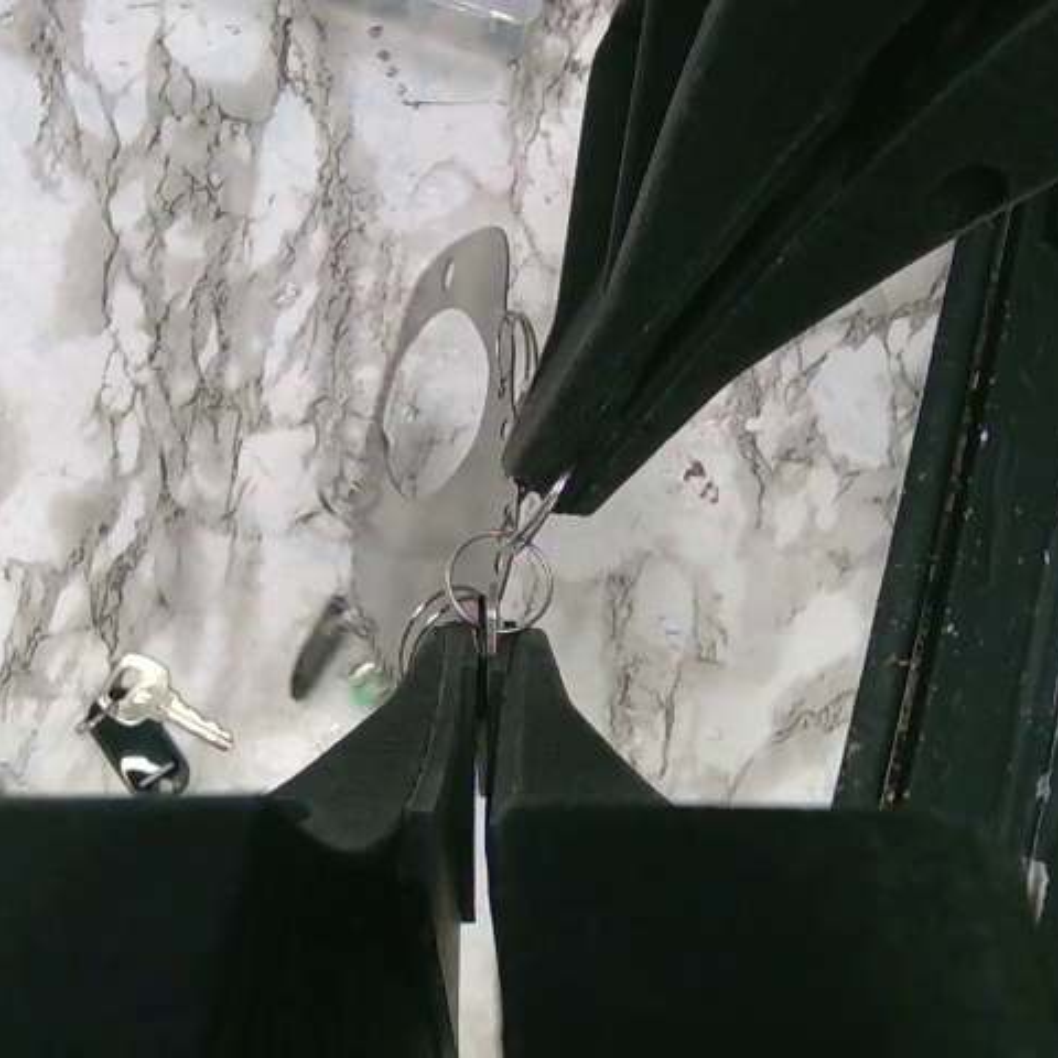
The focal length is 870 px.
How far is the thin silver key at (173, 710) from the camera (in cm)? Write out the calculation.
True size ≈ 5.2 cm
Edge pixels: (111, 679), (231, 739)
Apparent size = √((231 - 111)² + (739 - 679)²) = 134 px
Distance = focal length · true size / apparent size = 870 · 5.2 / 134 = 33.8 cm
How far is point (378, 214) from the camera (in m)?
0.357
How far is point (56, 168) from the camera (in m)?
0.342
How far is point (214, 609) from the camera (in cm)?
33.8
